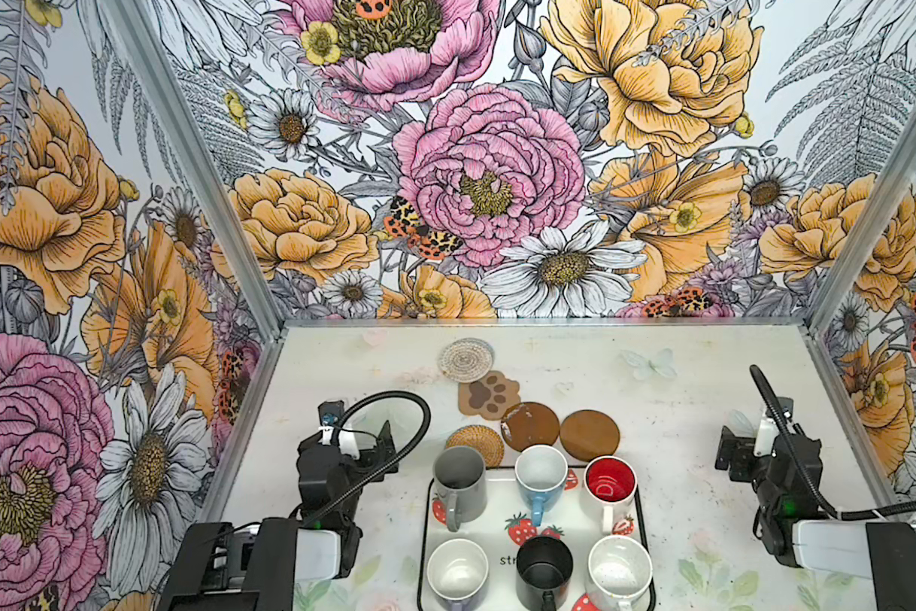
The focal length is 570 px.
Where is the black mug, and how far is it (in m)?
(545, 564), 0.879 m
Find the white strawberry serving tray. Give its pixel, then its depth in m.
(573, 517), 0.951 m
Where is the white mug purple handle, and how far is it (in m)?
(458, 570), 0.875 m
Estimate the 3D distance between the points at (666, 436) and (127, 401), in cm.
87.4
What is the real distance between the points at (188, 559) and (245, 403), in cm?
74.5
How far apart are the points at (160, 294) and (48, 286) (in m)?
0.216
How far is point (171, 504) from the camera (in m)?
0.923
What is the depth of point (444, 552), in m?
0.824
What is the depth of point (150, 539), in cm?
86.8
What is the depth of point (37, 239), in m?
0.668
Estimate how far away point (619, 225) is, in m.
1.108
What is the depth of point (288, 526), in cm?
51.1
